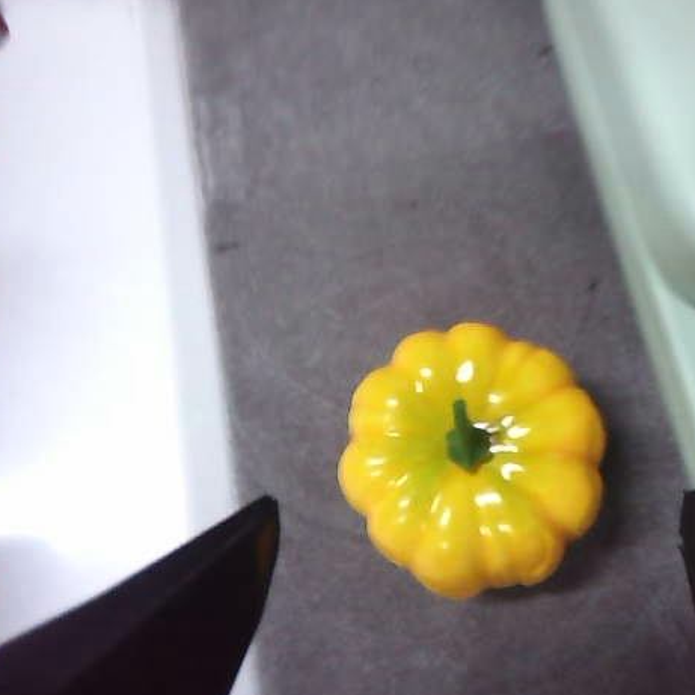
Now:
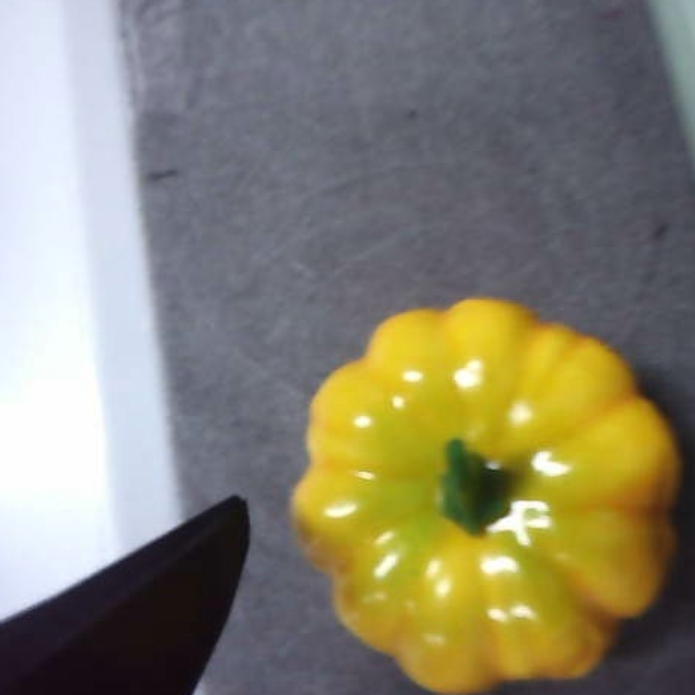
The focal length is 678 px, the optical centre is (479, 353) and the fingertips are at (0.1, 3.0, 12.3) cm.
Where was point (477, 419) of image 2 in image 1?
[469, 398]
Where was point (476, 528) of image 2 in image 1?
[470, 467]
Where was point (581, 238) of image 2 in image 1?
[537, 290]
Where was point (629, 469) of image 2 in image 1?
[569, 426]
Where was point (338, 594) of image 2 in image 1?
[374, 519]
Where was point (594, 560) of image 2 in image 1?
[547, 485]
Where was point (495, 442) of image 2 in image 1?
[481, 412]
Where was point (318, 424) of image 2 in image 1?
[360, 407]
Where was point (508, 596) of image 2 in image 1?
[492, 512]
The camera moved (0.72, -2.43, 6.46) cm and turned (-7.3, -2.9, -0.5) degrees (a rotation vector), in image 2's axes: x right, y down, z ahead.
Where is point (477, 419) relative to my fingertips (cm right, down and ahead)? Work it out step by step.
Same point in image 1: (469, 398)
Lens distortion: small
With the camera's turn undone = (469, 398) rotated by (7.3, 2.9, 0.5) degrees = (503, 312)
Parallax in y = 312 - 419 = -107 px
Pixels from centre = 312 - 353 = -41 px
Depth = (focal length * move down - pixels from centre * move ahead) / parallax = (678 * (-2.43) - (-41) * 6.46) / (-107) = (-1647.54 - (-264.86)) / (-107) = -1382.68 / (-107) = 12.9 cm
Right of the camera = (x - centre x) * depth / focal length = (477 - 479) * 12.9 / 678 = 0.0 cm
Down from the camera = (y - centre y) * depth / focal length = (419 - 353) * 12.9 / 678 = 1.3 cm
From the fingertips = (right, down, depth) - fingertips = (0.0, 1.3, 12.9) - (0.1, 3.0, 12.3) = (-0.1, -1.7, 0.6) cm
Would the fingertips close on that exact spot? maybe
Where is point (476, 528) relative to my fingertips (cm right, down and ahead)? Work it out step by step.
Same point in image 1: (470, 467)
Lens distortion: small
With the camera's turn undone = (470, 467) rotated by (7.3, 2.9, 0.5) degrees = (504, 380)
Parallax in y = 380 - 528 = -148 px
Pixels from centre = 380 - 353 = 27 px
Depth = (focal length * move down - pixels from centre * move ahead) / parallax = (678 * (-2.43) - 27 * 6.46) / (-148) = (-1647.54 - 174.42) / (-148) = -1821.96 / (-148) = 12.3 cm
Right of the camera = (x - centre x) * depth / focal length = (476 - 479) * 12.3 / 678 = -0.1 cm
Down from the camera = (y - centre y) * depth / focal length = (528 - 353) * 12.3 / 678 = 3.2 cm
From the fingertips = (right, down, depth) - fingertips = (-0.1, 3.2, 12.3) - (0.1, 3.0, 12.3) = (-0.2, 0.2, 0.0) cm
Would the fingertips close on that exact spot? yes
